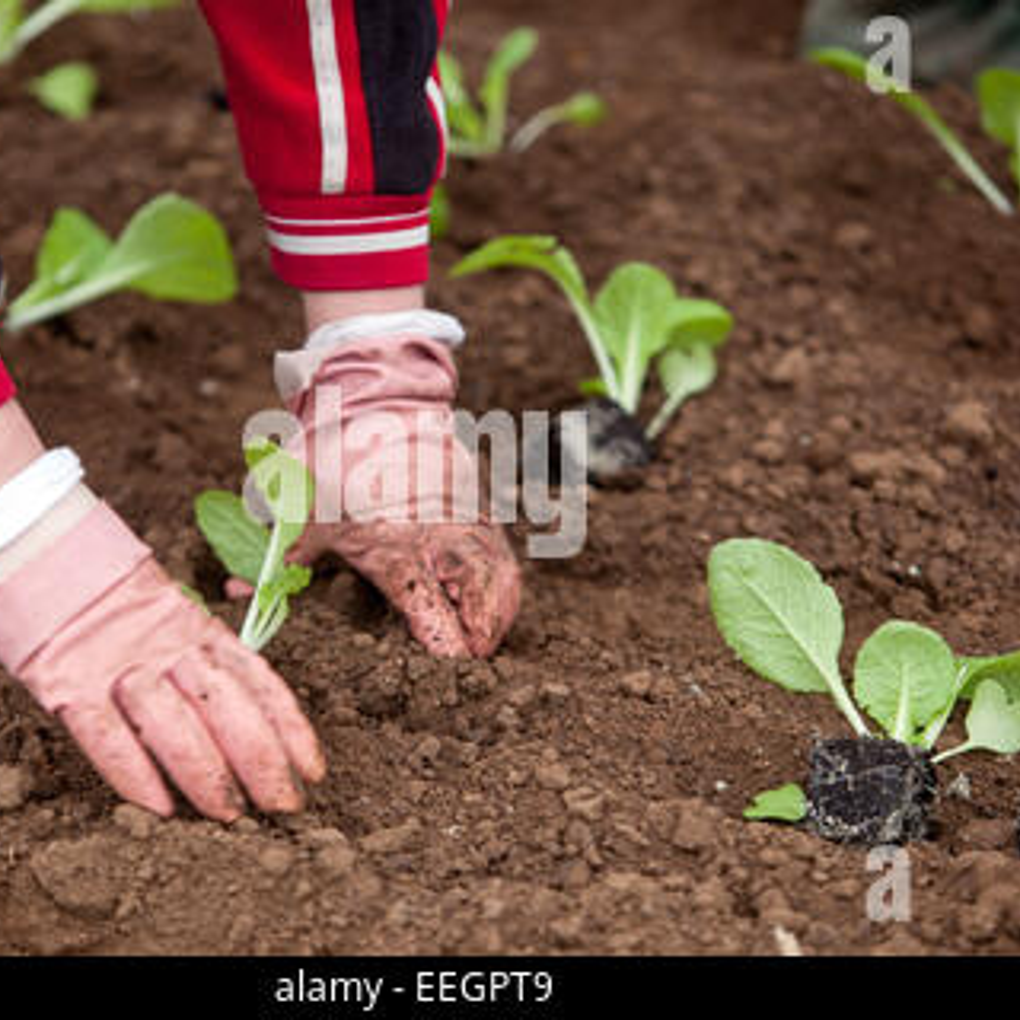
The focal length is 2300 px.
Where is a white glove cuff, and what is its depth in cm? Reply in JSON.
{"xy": [358, 333], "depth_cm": 112.0}
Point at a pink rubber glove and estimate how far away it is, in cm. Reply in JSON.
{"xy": [148, 677], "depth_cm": 97.3}
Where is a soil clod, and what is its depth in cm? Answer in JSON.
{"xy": [871, 792], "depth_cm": 95.8}
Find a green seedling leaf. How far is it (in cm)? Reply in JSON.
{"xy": [129, 262], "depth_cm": 131.1}
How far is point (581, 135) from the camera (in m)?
1.573
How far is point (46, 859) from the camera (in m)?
0.936
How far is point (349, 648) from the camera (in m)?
1.066
